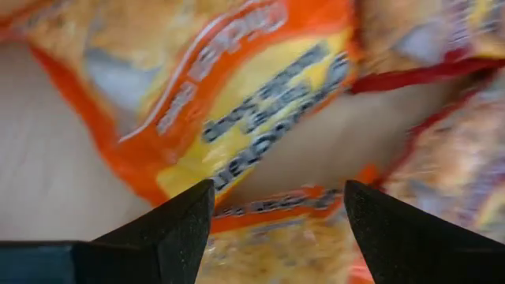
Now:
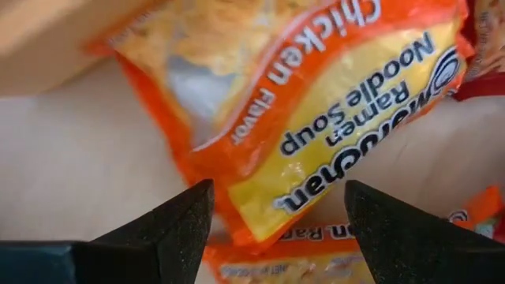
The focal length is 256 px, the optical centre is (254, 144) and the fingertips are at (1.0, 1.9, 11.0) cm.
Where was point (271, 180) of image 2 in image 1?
[197, 165]
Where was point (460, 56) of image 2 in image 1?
[351, 59]
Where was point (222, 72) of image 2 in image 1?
[143, 67]
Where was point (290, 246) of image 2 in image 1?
[217, 223]
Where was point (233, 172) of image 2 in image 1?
[160, 159]
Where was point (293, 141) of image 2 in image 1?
[213, 130]
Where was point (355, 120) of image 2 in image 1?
[267, 111]
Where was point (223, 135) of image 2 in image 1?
[148, 125]
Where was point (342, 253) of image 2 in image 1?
[261, 224]
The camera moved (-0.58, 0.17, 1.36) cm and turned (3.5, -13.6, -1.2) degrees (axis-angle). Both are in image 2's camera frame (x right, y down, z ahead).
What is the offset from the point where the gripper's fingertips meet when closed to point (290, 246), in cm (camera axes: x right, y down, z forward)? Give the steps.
Match in image 1: (217, 223)
Lens distortion: small
With the camera's turn undone = (217, 223) rotated by (-3.5, 13.6, 1.2) degrees = (276, 240)
Disparity in x = 276 - 290 = -14 px
Pixels from centre = 276 - 254 = 22 px
Depth = (focal length × move right - pixels from centre × move ahead) / disparity = (256 × (-0.58) - 22 × 1.36) / (-14) = (-148.48 - 29.92) / (-14) = -178.4 / (-14) = 12.7 cm
Right of the camera = (x - centre x) × depth / focal length = (290 - 254) × 12.7 / 256 = 1.8 cm
Down from the camera = (y - centre y) × depth / focal length = (246 - 144) × 12.7 / 256 = 5.1 cm
Offset = (right, down, depth) - fingertips = (1.8, 5.1, 12.7) - (1.0, 1.9, 11.0) = (0.8, 3.2, 1.7) cm
Between the fingers? no
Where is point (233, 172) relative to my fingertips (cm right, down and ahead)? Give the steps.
Match in image 1: (160, 159)
Lens distortion: small
With the camera's turn undone = (160, 159) rotated by (-3.5, 13.6, 1.2) degrees = (224, 172)
Disparity in x = 224 - 233 = -9 px, too small to triangulate
Depth ≈ 10.5 cm
Right of the camera = (x - centre x) × depth / focal length = (233 - 254) × 10.5 / 256 = -0.9 cm
Down from the camera = (y - centre y) × depth / focal length = (172 - 144) × 10.5 / 256 = 1.1 cm
Offset = (right, down, depth) - fingertips = (-0.9, 1.1, 10.5) - (1.0, 1.9, 11.0) = (-1.9, -0.8, -0.5) cm
Between the fingers? yes
